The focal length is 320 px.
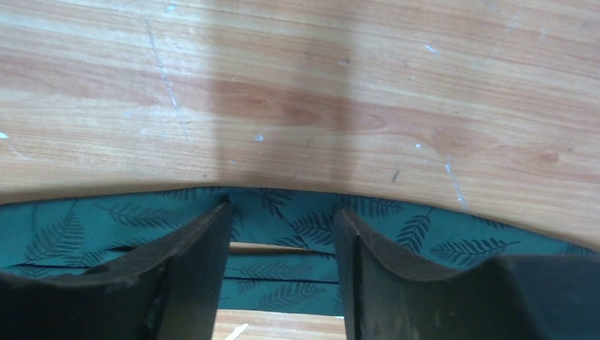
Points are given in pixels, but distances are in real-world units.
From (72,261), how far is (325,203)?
0.415ft

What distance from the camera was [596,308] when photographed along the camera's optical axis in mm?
31

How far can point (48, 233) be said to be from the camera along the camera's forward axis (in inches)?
5.66

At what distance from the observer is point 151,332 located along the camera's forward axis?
0.06 metres

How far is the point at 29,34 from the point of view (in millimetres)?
109

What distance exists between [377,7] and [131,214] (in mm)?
133

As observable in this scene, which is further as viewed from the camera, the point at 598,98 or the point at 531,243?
the point at 531,243

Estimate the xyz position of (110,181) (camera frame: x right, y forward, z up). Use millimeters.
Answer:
(-85, 140, -5)

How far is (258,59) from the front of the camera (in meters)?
0.12

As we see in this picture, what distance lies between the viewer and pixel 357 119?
0.13 m

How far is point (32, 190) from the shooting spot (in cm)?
14.0

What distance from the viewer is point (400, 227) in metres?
0.16

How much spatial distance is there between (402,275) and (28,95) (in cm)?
14.4

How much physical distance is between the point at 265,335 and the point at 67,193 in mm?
140

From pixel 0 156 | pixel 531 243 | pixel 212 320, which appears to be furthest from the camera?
pixel 531 243

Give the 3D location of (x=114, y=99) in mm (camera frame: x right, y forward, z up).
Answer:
(-72, 122, 27)

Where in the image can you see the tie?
(69,232)

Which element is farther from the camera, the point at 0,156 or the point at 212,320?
the point at 0,156
